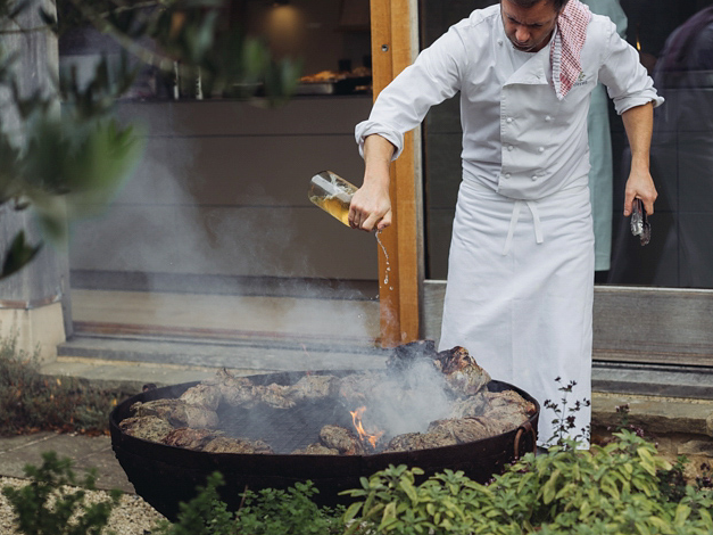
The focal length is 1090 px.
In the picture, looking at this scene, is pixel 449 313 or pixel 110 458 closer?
pixel 449 313

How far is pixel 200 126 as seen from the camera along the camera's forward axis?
7.76m

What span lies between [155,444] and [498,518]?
926mm

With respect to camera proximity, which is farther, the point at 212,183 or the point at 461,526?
the point at 212,183

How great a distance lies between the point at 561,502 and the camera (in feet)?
7.89

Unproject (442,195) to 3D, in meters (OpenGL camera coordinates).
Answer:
(0.39, 0.32, -4.84)

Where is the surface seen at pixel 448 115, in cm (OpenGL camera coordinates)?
(41, 68, -481)

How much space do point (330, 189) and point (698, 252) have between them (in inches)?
81.2

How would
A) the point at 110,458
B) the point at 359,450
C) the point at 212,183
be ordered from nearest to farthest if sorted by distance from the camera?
the point at 359,450 → the point at 110,458 → the point at 212,183

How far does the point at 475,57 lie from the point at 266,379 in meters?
1.22

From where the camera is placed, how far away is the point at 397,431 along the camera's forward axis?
3.07 metres

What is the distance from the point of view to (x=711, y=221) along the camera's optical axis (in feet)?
15.2

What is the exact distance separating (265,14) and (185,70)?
8194 mm

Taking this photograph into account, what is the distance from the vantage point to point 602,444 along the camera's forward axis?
4042 mm

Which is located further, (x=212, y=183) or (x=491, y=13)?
(x=212, y=183)

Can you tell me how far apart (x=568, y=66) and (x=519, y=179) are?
42cm

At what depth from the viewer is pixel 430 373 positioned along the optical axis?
3.28 m

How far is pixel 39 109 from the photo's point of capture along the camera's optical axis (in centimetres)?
140

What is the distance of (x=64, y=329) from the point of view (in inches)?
228

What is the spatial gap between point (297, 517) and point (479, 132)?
1.60 meters

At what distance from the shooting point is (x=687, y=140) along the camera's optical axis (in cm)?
466

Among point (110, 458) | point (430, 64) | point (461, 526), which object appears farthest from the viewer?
point (110, 458)

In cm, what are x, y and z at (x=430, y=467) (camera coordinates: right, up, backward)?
(18, -49, -267)
